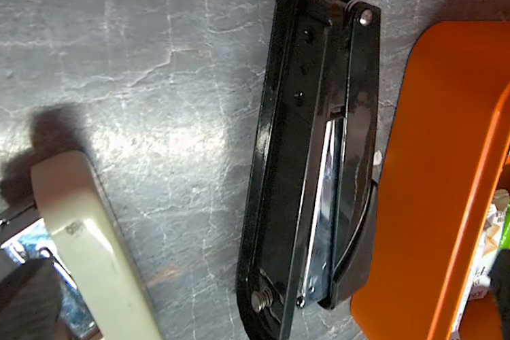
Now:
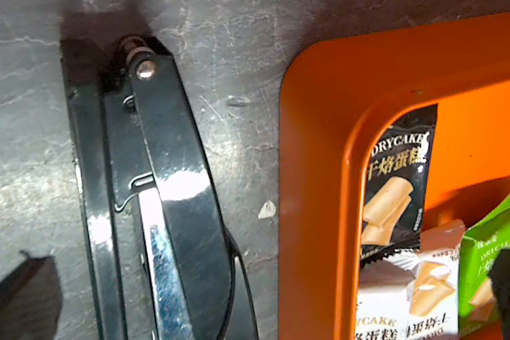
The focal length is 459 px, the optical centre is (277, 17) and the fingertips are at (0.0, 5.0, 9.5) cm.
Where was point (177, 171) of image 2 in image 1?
[361, 107]
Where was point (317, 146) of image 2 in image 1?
[457, 103]
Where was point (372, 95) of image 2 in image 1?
out of view
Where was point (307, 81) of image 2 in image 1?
[442, 51]
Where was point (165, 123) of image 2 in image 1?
[364, 65]
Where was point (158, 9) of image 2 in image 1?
out of view
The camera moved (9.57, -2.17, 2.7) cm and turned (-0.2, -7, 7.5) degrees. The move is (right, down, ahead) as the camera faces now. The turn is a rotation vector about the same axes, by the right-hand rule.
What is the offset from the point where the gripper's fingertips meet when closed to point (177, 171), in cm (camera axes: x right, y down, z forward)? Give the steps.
Same point in image 1: (361, 107)
Lens distortion: small
Corrected for the turn = (361, 107) rotated by (0.2, 7, -7.5) degrees = (432, 92)
Shift in x = 432 - 177 = 255 px
Pixels from centre = 432 - 277 = 155 px
Depth = (focal length * move right - pixels from centre * move ahead) / shift = (459 * 9.57 - 155 * 2.7) / 255 = (4392.63 - 418.5) / 255 = 3974.13 / 255 = 15.6 cm
Right of the camera: about -3.4 cm
Down from the camera: about 4.9 cm
Offset = (right, down, depth) - fingertips = (-3.4, 4.9, 15.6) - (0.0, 5.0, 9.5) = (-3.4, -0.1, 6.1) cm
Is that point where the fingertips would close? no
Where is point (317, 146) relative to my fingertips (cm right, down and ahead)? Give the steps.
Same point in image 1: (457, 103)
Lens distortion: small
Corrected for the turn = (457, 103) rotated by (0.2, 7, -7.5) degrees = (535, 77)
Shift in x = 535 - 317 = 218 px
Pixels from centre = 535 - 277 = 258 px
Depth = (focal length * move right - pixels from centre * move ahead) / shift = (459 * 9.57 - 258 * 2.7) / 218 = (4392.63 - 696.6) / 218 = 3696.03 / 218 = 17.0 cm
Right of the camera: about 1.5 cm
Down from the camera: about 4.5 cm
Offset = (right, down, depth) - fingertips = (1.5, 4.5, 17.0) - (0.0, 5.0, 9.5) = (1.5, -0.5, 7.5) cm
Is that point where the fingertips would close? no
